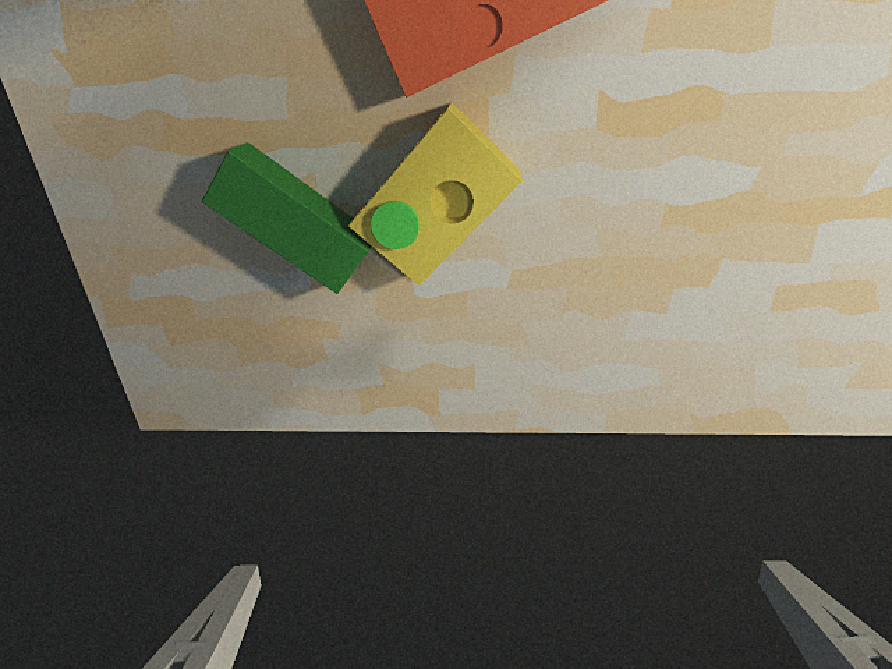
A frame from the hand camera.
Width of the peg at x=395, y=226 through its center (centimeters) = 3.7 cm
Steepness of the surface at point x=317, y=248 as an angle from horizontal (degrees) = 0°
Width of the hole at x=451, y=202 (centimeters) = 3.3 cm
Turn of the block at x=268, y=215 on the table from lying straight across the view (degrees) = 37°
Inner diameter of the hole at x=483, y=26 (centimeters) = 2.6 cm
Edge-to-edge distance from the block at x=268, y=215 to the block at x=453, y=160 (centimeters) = 0.4 cm
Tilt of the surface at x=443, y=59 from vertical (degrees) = 90°
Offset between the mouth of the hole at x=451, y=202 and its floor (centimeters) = 1.6 cm
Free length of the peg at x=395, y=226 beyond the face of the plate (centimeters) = 0.6 cm
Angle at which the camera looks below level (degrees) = 61°
